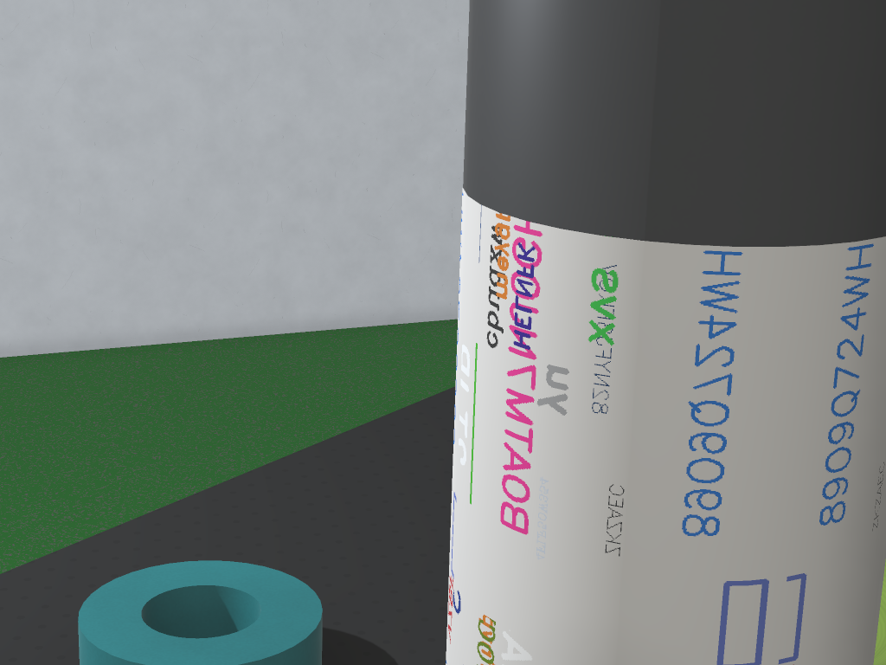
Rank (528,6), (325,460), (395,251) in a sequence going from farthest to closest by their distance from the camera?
(395,251)
(325,460)
(528,6)

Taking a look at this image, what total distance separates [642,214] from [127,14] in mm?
2607

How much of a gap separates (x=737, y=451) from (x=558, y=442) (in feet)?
0.104

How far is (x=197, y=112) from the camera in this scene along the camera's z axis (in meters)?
2.859

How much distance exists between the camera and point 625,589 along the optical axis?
294 millimetres

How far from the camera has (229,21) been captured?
283.7cm

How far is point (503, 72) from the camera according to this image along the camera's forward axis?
11.34 inches

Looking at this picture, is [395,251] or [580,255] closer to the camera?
[580,255]

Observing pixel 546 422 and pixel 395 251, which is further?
pixel 395 251

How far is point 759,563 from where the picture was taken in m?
0.292

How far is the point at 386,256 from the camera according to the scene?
307.3 cm

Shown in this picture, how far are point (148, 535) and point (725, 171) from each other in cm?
31.3

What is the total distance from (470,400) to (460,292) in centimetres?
2.2

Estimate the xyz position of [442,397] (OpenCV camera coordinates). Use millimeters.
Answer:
(0, 27, 678)

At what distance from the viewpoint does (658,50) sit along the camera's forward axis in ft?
0.878

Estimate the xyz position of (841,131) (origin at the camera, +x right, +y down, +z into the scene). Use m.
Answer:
(0.066, -0.034, 0.273)

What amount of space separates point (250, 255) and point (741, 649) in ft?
8.892

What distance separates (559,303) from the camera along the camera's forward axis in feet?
0.941

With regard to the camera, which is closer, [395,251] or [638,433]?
[638,433]

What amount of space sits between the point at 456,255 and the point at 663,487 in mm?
2847

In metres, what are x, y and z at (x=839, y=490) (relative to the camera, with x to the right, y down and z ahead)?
(0.072, 0.029, 0.296)

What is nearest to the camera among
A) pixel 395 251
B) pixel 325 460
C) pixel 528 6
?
pixel 528 6

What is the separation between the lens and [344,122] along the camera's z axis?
296.9cm
